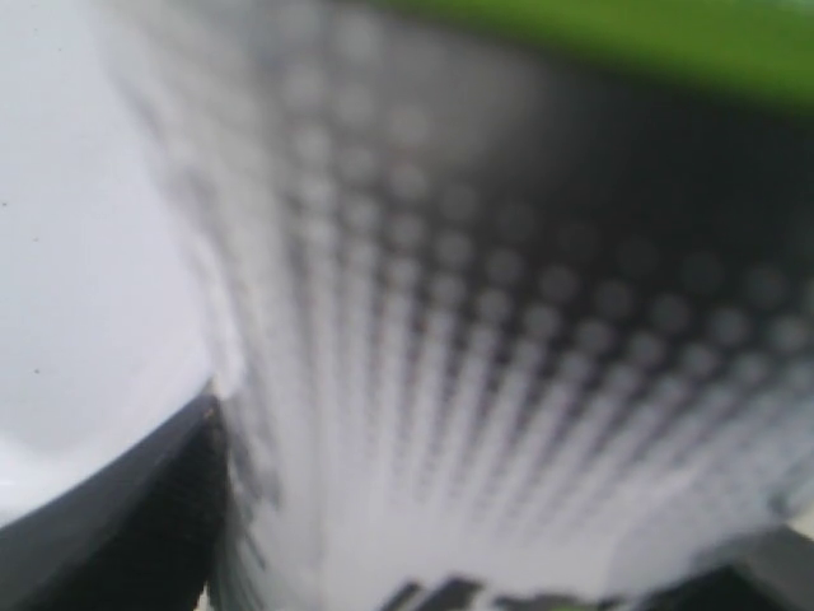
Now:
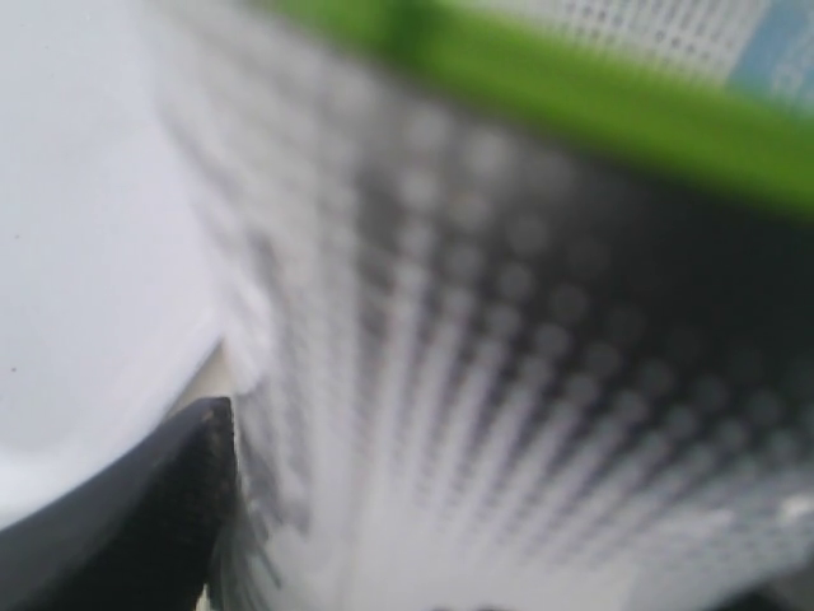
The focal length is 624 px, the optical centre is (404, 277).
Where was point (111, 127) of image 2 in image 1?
[127, 131]
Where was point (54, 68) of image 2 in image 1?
[69, 74]
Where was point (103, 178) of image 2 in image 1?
[121, 181]
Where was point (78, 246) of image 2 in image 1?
[98, 249]
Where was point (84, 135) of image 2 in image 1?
[101, 139]
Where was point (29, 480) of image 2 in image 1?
[57, 480]
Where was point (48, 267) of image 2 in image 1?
[70, 271]
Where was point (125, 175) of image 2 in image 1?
[142, 177]
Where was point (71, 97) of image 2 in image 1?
[88, 102]
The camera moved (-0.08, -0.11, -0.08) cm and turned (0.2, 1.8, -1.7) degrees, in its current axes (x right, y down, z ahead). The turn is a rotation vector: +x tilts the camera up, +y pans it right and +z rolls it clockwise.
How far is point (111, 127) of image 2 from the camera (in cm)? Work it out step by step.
Same point in image 1: (127, 131)
Lens distortion: small
Corrected for the turn = (127, 131) rotated by (-0.2, -1.8, 1.7) degrees = (108, 123)
Parallax in y = 123 − 127 = -4 px, too small to triangulate
Depth ≈ 19.5 cm
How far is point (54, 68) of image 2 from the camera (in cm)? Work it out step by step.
Same point in image 1: (69, 74)
Lens distortion: small
Corrected for the turn = (69, 74) rotated by (-0.2, -1.8, 1.7) degrees = (50, 63)
Parallax in y = 63 − 68 = -5 px, too small to triangulate
Depth ≈ 20.3 cm
